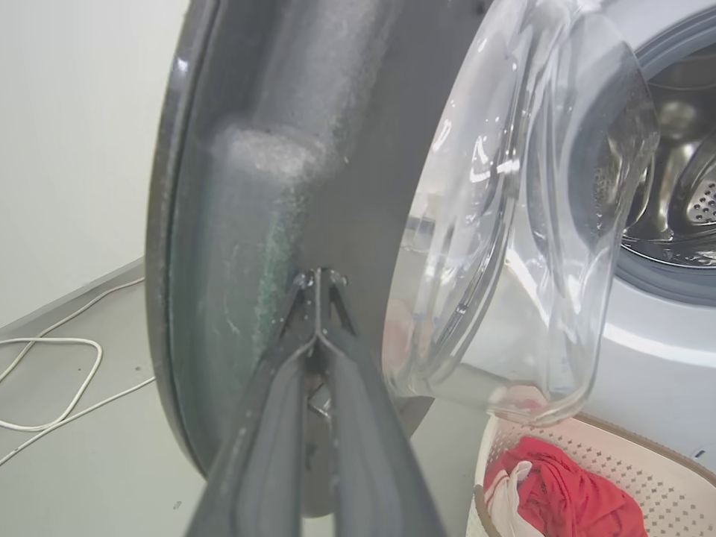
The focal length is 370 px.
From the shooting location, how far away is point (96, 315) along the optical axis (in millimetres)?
855

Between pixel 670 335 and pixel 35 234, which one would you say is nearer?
pixel 670 335

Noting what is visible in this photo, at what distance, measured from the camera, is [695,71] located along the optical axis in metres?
0.639

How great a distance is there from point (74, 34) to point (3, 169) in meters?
0.272

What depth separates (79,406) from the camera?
65.0 cm

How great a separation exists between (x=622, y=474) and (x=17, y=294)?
111.0 cm

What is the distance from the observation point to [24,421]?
61.3cm

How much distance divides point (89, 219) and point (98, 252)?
0.277 feet

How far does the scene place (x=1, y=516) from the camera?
482 millimetres

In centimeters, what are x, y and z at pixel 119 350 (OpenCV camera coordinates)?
(-53.1, 18.4, 76.9)

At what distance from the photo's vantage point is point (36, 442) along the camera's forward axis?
583 mm

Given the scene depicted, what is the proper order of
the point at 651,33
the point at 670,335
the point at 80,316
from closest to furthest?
the point at 651,33, the point at 670,335, the point at 80,316

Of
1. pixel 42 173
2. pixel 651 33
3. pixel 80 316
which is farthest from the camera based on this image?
pixel 80 316

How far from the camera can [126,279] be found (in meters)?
0.968

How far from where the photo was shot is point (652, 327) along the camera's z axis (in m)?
0.526

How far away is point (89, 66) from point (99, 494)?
0.739m

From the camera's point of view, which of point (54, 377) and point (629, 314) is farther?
point (54, 377)

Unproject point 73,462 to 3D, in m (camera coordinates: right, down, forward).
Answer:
(-0.476, 0.327, 0.564)

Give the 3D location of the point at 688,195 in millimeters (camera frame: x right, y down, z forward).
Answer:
(652, -145, 744)

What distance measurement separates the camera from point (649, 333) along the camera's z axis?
53.1 cm

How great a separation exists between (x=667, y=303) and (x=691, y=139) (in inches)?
16.12

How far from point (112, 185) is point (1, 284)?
0.957ft

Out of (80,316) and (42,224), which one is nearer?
(42,224)
